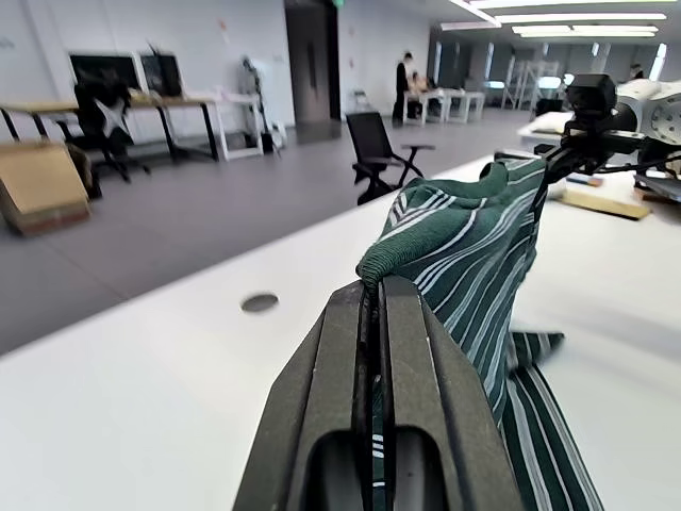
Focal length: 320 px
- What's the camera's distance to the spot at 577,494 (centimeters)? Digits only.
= 25.1
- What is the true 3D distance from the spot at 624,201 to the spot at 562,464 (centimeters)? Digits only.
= 86.6
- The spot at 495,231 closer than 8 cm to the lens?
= no
